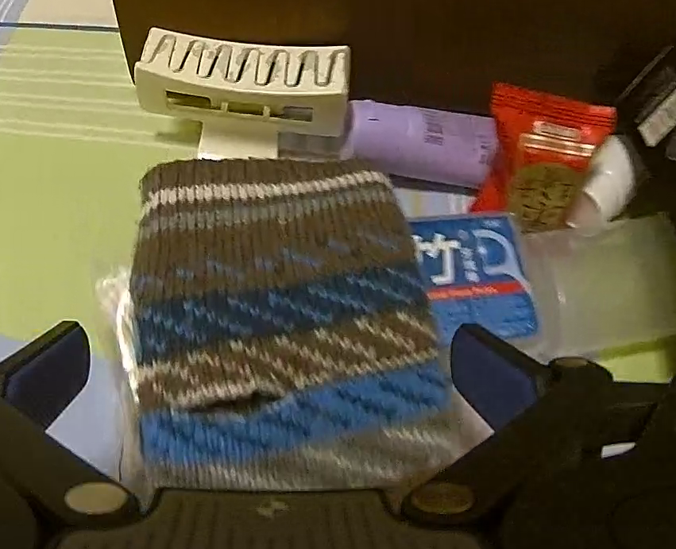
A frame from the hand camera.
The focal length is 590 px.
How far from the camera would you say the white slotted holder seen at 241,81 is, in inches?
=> roughly 8.5 in
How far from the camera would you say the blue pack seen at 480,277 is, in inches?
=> roughly 7.9 in
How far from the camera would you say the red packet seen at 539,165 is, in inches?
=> roughly 8.2 in
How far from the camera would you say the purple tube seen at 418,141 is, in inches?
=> roughly 9.1 in
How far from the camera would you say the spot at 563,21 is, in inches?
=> roughly 8.5 in
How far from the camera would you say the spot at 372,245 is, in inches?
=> roughly 7.1 in
